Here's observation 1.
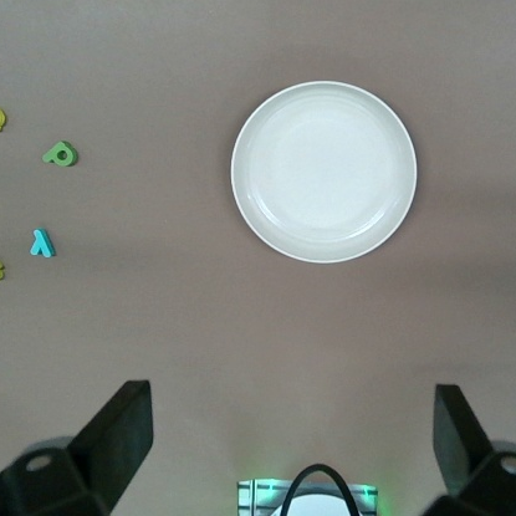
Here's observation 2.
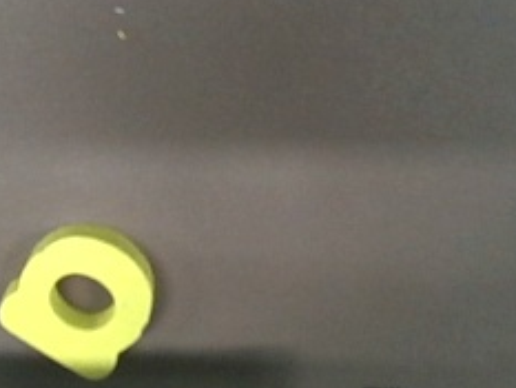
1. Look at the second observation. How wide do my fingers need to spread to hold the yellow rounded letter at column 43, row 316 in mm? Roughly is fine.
Approximately 25 mm
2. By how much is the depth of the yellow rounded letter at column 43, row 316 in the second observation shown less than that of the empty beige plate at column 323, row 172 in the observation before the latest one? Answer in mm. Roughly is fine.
382 mm
